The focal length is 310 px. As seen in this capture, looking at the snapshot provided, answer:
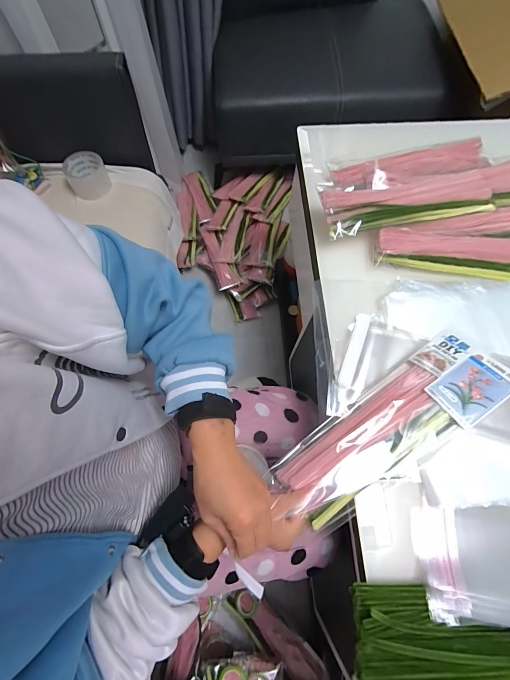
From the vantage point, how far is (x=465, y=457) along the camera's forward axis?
43.0 centimetres

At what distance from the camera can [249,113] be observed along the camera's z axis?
3.460 ft

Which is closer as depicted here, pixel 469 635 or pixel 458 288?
pixel 469 635

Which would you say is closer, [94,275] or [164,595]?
[94,275]

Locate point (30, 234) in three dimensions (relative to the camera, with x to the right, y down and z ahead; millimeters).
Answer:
(-161, -75, 220)

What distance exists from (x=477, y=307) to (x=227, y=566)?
0.56 m

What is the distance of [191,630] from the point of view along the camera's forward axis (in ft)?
2.48

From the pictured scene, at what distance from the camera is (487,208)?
1.920 ft

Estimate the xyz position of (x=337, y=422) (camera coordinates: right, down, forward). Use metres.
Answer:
(0.108, 0.109, 0.416)

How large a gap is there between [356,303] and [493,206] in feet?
1.04

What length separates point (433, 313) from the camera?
20.26 inches

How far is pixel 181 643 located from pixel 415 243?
103.0 centimetres

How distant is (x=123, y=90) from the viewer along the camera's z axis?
2.280ft

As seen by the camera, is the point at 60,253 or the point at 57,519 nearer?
the point at 60,253

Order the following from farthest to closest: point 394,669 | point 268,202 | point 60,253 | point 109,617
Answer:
point 268,202
point 394,669
point 109,617
point 60,253

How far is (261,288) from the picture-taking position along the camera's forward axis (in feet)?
3.60

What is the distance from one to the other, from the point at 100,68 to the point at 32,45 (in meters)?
0.18

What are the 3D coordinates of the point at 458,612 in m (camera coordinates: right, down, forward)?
(0.227, 0.307, 0.352)

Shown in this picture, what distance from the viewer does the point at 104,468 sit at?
34.2cm

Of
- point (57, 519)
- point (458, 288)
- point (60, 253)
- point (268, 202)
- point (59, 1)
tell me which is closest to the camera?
point (60, 253)

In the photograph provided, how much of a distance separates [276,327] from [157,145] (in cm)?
75.2

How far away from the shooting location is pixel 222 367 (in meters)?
0.35

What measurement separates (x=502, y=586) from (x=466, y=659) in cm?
9.0
